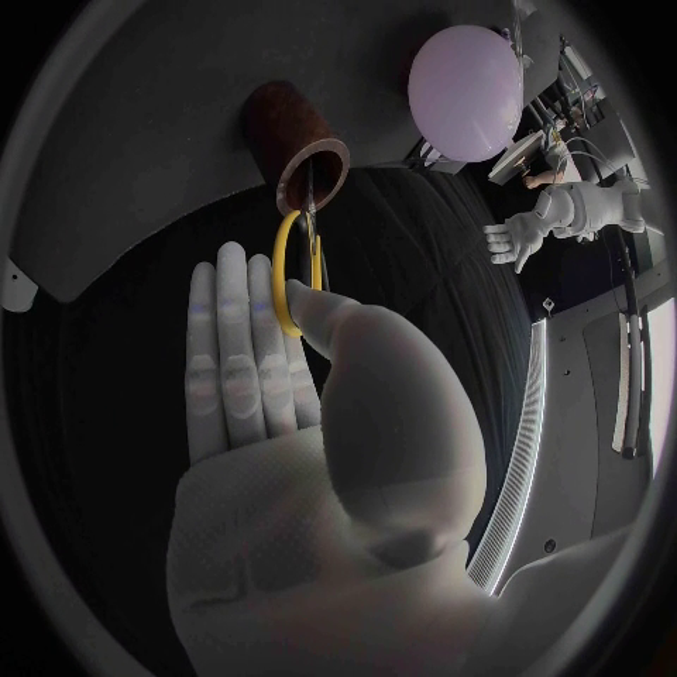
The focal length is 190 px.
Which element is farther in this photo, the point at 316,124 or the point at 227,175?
the point at 227,175

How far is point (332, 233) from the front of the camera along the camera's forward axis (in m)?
0.691

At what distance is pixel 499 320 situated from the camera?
49.97 inches

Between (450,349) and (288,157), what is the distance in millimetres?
1012

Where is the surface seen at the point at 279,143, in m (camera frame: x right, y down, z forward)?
(-0.047, -0.135, 0.127)

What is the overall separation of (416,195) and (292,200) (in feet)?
3.951

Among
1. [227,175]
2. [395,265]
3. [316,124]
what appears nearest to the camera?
[316,124]

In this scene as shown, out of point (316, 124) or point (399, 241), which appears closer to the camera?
point (316, 124)

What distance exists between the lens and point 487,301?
3.924ft

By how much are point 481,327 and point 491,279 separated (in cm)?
58.4

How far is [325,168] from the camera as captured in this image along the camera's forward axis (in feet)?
0.588

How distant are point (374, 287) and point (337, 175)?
0.576 m

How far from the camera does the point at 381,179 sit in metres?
0.907

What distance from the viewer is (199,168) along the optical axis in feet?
0.522

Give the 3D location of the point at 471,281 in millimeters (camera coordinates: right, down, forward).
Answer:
(984, -322, 1120)

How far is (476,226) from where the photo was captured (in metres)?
1.407

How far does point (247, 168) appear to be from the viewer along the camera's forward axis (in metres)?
0.207

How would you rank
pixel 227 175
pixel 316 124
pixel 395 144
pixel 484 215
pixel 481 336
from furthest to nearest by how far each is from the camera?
pixel 484 215 > pixel 481 336 > pixel 395 144 > pixel 227 175 > pixel 316 124

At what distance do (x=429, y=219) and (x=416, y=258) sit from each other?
0.362 meters

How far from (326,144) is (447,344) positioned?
970 millimetres

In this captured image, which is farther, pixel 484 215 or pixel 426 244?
pixel 484 215

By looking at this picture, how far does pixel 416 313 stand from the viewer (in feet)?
2.657

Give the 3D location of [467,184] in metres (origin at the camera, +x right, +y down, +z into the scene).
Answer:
(1.592, -1.466, 1.638)
